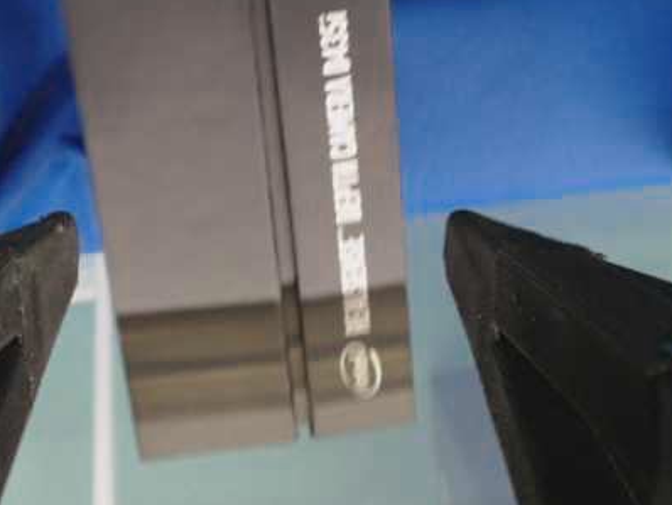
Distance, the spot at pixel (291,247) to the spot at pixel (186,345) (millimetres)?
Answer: 27 mm
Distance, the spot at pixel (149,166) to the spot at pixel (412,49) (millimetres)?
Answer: 115 mm
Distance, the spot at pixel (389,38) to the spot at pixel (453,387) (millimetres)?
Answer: 194 mm
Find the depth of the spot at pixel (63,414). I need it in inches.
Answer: 13.1 in
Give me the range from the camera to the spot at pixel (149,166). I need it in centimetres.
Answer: 18.3 cm
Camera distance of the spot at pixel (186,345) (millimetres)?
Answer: 200 mm
